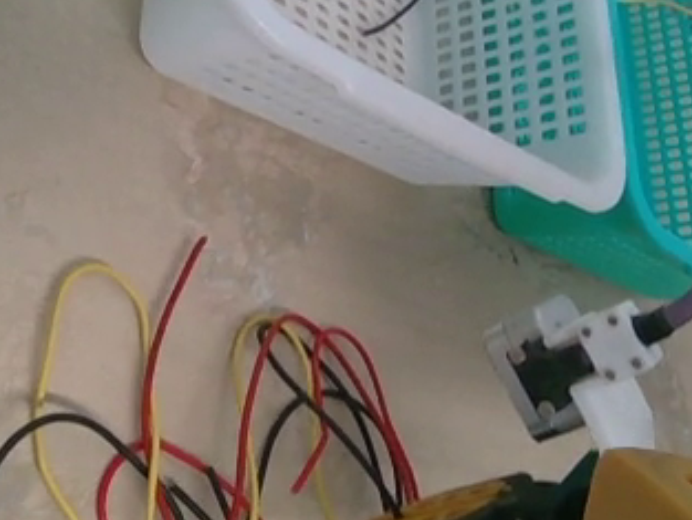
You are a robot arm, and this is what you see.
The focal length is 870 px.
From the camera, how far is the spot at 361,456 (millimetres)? 409
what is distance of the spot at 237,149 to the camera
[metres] 0.399
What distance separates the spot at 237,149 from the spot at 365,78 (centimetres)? 11.1
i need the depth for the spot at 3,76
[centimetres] 31.4
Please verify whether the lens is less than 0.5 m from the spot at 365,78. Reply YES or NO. YES
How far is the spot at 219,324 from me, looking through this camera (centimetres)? 37.2
